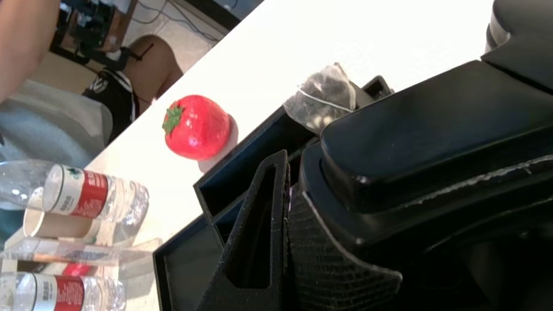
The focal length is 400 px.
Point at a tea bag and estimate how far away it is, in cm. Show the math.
Pixel: (325, 94)
Edge pixels: (295, 121), (349, 79)
Span in the image = sqrt((349 - 295)^2 + (121 - 79)^2) = 68 px
Actual span ≈ 4.7 cm
Distance = focal length * actual span / span in the image = 400 * 4.7 / 68 = 27.6 cm
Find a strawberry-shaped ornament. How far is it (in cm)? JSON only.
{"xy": [198, 127], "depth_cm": 44.4}
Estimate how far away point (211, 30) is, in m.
1.490
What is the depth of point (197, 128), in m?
0.445
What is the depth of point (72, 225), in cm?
61.2
